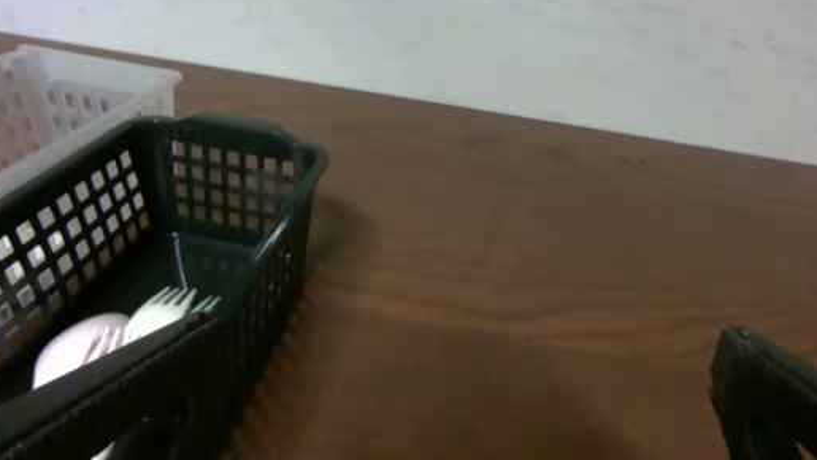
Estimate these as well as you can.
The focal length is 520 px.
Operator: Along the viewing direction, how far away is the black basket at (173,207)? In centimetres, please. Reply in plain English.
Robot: The black basket at (173,207) sits about 34.0 cm away.
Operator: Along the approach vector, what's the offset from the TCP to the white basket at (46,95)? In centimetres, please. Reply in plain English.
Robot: Close to 28.4 cm.
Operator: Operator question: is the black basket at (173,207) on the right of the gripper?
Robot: No
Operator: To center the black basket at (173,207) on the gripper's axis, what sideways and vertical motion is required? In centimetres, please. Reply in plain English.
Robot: The in-plane displacement from the gripper axis to the black basket at (173,207) amounts to 19.6 cm left and 9.1 cm down.
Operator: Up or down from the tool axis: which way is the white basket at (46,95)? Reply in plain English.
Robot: In the tool frame, the vertical direction toward the white basket at (46,95) is down.
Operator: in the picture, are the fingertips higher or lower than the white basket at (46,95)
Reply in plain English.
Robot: In the picture, the fingertips appear lower than the white basket at (46,95).
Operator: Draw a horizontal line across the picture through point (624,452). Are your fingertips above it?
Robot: Yes.
